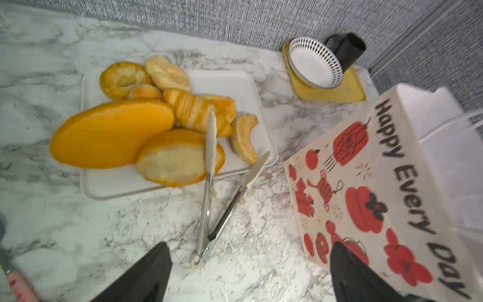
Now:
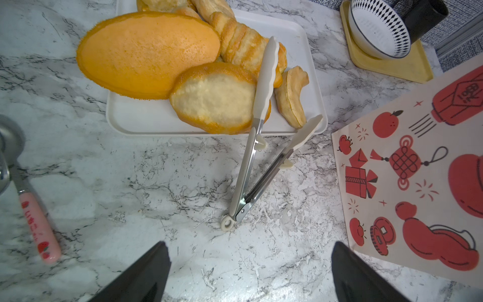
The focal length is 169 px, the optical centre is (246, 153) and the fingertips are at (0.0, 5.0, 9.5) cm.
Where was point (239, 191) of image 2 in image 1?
[202, 232]
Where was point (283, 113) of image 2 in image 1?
[238, 154]
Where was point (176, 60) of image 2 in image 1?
[137, 135]
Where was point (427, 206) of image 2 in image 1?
[339, 224]
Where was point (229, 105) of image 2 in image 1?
[184, 166]
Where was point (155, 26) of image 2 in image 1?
[116, 115]
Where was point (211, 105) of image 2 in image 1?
[169, 169]
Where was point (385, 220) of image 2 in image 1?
[321, 234]
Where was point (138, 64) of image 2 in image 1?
[104, 145]
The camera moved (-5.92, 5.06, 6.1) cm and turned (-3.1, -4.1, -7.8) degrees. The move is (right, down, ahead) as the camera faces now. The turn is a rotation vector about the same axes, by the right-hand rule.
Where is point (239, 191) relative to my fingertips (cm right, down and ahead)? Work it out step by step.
Match in image 1: (202, 232)
Lens distortion: small
Corrected for the turn = (202, 232) rotated by (3.1, 4.1, 7.8) degrees = (206, 214)
Parallax in x = 206 - 239 = -33 px
Pixels from centre = 206 - 246 = -40 px
Depth = (focal length * move right - pixels from centre * move ahead) / parallax = (169 * (-5.92) - (-40) * 6.1) / (-33) = (-1000.48 - (-244)) / (-33) = -756.48 / (-33) = 22.9 cm
Right of the camera ~ -1.0 cm
Down from the camera ~ 4.7 cm
From the fingertips = (right, down, depth) - fingertips = (-1.0, 4.7, 22.9) - (0.0, 5.0, 9.5) = (-1.0, -0.3, 13.4) cm
Would closing now pinch that exact spot? no
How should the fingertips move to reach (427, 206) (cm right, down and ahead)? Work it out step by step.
Match in image 1: (339, 224)
Lens distortion: small
Corrected for the turn = (339, 224) rotated by (3.1, 4.1, 7.8) degrees = (343, 229)
Parallax in x = 343 - 427 = -84 px
Pixels from centre = 343 - 246 = 97 px
Depth = (focal length * move right - pixels from centre * move ahead) / parallax = (169 * (-5.92) - 97 * 6.1) / (-84) = (-1000.48 - 591.7) / (-84) = -1592.18 / (-84) = 19.0 cm
Right of the camera ~ 20.4 cm
Down from the camera ~ 5.5 cm
From the fingertips = (right, down, depth) - fingertips = (20.4, 5.5, 19.0) - (0.0, 5.0, 9.5) = (20.4, 0.5, 9.5) cm
Would closing now pinch that exact spot? no
